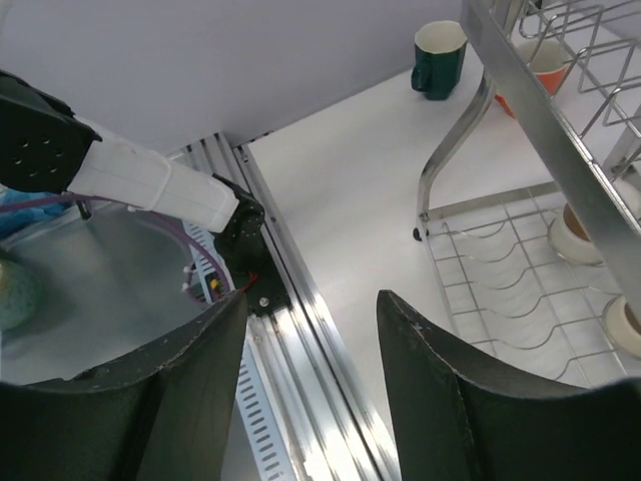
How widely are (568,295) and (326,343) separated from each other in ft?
1.056

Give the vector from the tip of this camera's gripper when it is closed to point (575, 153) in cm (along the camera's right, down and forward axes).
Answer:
(12.7, -6.4, 3.9)

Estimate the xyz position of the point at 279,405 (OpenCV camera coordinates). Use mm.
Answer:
(-52, 208, 505)

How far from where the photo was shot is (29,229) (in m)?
0.734

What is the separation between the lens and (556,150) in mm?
202

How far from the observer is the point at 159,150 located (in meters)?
0.764

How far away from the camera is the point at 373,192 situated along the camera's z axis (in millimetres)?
644

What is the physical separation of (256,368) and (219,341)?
0.454 meters

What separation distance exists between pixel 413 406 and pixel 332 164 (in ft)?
2.043

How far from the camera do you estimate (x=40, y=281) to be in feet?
2.218

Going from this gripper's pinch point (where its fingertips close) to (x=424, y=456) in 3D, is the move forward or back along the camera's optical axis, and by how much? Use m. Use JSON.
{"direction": "back", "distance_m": 0.064}

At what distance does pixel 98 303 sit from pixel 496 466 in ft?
2.289

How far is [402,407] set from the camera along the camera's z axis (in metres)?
0.106

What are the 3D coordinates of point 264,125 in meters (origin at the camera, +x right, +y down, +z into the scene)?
(-0.116, -0.246, 0.817)

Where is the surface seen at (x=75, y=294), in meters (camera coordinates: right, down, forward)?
(-0.410, 0.084, 0.652)

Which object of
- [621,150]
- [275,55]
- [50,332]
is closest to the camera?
[621,150]

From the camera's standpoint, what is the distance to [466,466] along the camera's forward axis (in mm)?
66

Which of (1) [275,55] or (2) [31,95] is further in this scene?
(1) [275,55]

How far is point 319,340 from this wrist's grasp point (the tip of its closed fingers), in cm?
40.5

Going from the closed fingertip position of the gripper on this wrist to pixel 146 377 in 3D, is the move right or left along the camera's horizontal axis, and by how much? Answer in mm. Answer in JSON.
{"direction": "left", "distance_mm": 27}

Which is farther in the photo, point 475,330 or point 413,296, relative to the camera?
point 413,296

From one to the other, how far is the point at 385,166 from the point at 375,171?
1.9 cm

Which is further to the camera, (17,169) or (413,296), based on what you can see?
(413,296)

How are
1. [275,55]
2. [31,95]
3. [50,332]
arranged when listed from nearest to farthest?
[31,95] < [50,332] < [275,55]

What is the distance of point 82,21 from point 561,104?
0.761 metres

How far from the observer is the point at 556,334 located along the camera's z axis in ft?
1.583

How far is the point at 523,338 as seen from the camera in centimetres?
48.8
